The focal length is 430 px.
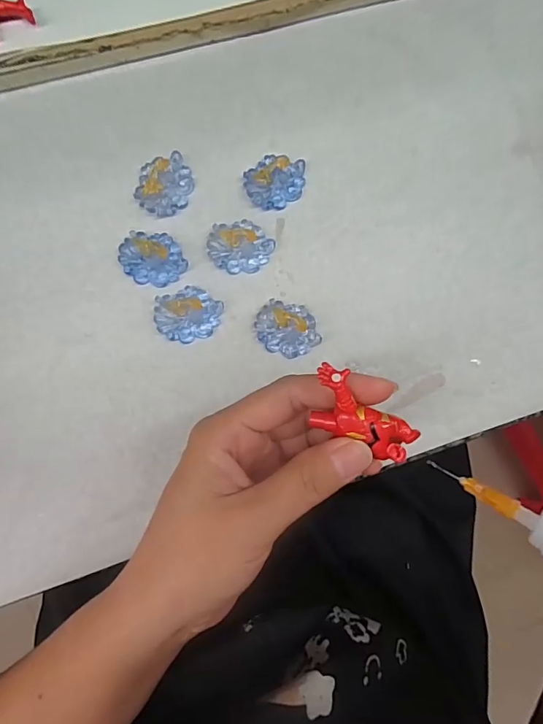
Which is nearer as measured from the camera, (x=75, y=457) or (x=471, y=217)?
(x=75, y=457)

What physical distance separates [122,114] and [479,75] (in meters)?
0.226

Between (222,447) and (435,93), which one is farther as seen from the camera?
(435,93)

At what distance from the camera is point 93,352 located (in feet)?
0.793

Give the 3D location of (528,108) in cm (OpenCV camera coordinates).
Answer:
(16.5, -16.3, 27.4)

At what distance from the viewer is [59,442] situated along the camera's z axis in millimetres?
236

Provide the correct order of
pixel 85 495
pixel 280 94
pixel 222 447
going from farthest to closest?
pixel 280 94 > pixel 85 495 > pixel 222 447

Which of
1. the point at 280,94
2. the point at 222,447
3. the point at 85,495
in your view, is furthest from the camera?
the point at 280,94

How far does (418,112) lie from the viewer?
0.268 m

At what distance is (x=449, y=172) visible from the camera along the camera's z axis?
0.266 m

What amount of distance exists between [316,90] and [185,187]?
0.102 m

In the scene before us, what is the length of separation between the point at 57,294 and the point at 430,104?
256 mm

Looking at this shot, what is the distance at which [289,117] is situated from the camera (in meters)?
0.261

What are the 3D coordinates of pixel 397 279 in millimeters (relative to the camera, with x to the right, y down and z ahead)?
(76, -50, 258)

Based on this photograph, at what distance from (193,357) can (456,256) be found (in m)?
0.173

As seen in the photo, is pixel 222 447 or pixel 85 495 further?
pixel 85 495

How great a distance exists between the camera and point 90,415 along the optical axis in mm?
238

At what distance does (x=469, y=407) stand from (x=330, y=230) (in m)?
0.135

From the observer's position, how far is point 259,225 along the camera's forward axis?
256mm

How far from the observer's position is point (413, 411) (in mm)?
252

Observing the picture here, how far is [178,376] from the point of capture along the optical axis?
244mm

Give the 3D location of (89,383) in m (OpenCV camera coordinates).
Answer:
(-0.102, 0.012, 0.240)

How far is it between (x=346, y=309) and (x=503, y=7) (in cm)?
22.8
